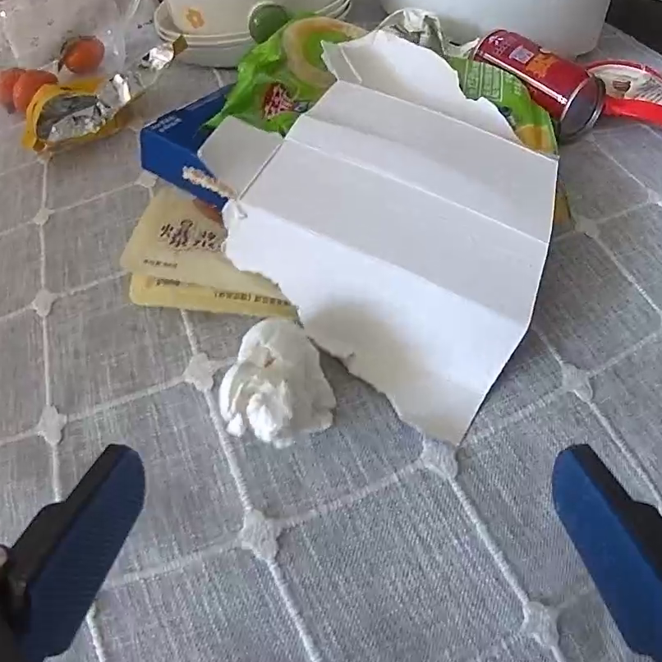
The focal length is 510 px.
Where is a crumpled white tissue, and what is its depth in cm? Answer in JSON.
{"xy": [278, 389], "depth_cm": 16.0}
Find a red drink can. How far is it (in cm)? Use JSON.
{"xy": [541, 77], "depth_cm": 28.1}
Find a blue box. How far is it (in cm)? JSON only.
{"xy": [180, 139], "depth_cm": 21.6}
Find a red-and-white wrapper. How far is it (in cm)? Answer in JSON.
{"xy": [656, 102], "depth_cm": 28.1}
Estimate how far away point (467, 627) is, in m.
0.139
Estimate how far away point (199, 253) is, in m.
0.214
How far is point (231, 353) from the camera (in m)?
0.206
